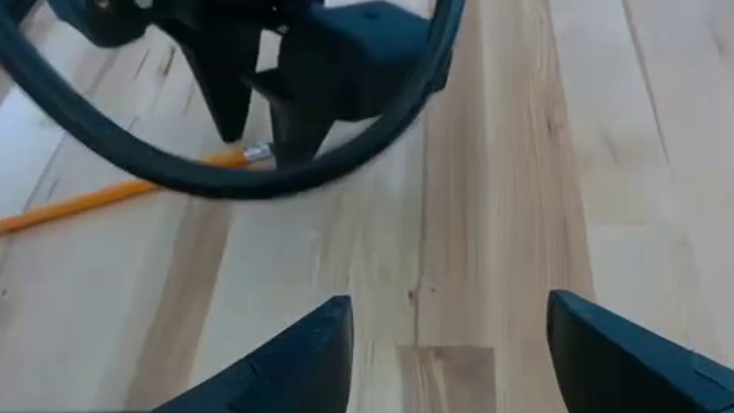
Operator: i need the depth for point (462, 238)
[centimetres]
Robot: 23.3
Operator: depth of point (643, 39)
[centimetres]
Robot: 28.6
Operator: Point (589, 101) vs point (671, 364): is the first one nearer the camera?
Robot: No.
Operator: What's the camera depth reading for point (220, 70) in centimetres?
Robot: 26.9
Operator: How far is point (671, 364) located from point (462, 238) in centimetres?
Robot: 16.6
